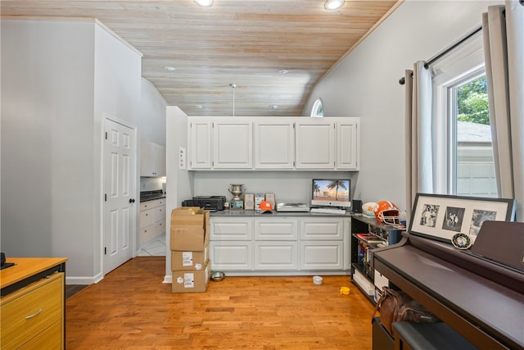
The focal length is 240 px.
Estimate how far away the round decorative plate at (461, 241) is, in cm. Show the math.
Edges: (450, 241), (473, 241)
Physical size ≈ 12.4 cm
Apparent size = 473 - 450 = 23 px
Distance = focal length · physical size / apparent size = 240 · 12.4 / 23 = 129.4 cm
